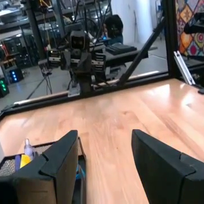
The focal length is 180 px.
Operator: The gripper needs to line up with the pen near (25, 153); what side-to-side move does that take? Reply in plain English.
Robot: The sideways correction needed to align the end effector with the pen near (25, 153) is 3.8 inches to the left.
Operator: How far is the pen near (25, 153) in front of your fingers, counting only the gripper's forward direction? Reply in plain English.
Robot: Looking down the gripper's axis, the fingertips are behind the pen near (25, 153) by 4.8 inches.
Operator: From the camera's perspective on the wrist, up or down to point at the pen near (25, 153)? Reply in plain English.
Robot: To point right at the pen near (25, 153), the image-frame shift for the gripper is down.
